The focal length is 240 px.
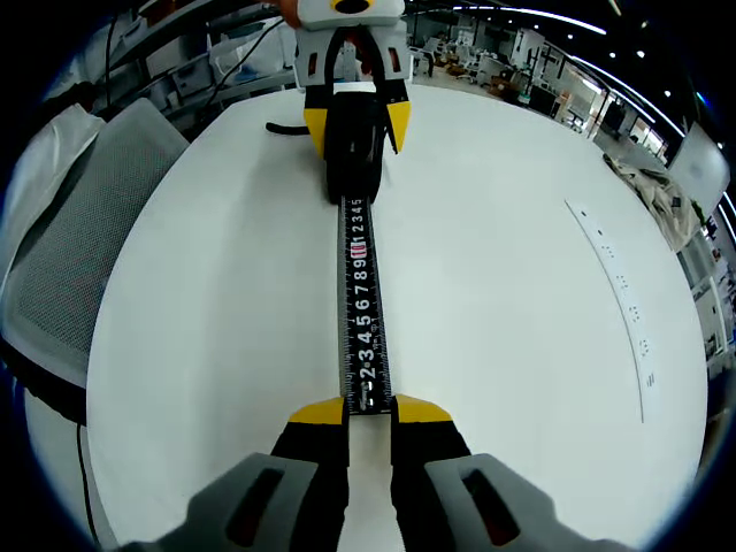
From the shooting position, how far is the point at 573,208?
0.227 metres

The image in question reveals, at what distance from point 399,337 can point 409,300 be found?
0.026m

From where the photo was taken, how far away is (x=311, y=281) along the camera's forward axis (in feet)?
0.531

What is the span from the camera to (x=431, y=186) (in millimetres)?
217

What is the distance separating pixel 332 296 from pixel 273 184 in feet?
0.467

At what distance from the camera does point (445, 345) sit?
0.143 meters

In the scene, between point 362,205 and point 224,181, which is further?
point 224,181

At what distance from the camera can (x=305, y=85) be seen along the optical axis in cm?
14.7

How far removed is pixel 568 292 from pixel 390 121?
0.701 feet

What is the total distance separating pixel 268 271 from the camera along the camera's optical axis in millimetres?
165

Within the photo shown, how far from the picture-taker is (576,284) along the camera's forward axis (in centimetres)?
16.9

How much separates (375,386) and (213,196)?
9.70 inches

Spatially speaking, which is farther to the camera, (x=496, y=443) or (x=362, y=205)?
(x=362, y=205)

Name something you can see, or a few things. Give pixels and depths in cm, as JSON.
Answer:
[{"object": "blade", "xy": [362, 299], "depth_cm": 14.3}]

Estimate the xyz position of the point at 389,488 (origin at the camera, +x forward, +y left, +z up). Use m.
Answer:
(0.099, -0.009, -0.113)

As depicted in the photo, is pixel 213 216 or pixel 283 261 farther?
pixel 213 216

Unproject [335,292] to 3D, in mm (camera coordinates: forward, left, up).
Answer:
(158, 24, -6)

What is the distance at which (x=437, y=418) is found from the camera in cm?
8.1
